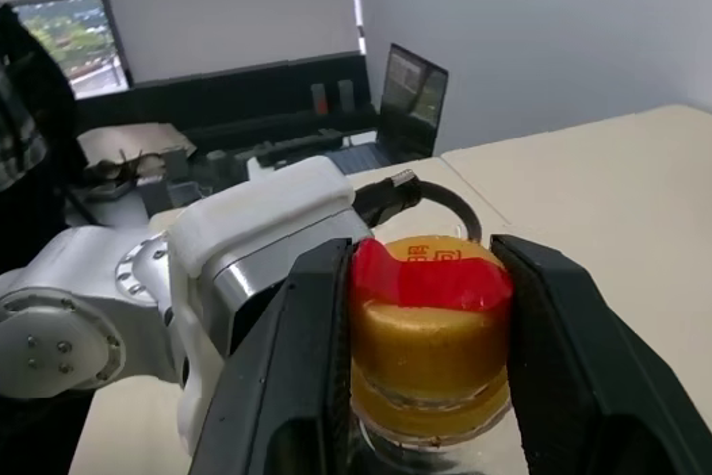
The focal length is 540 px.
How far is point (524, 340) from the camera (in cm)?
8.1
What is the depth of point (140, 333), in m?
0.21
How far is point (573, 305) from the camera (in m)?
0.07
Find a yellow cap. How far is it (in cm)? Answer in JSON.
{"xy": [431, 345], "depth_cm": 7.9}
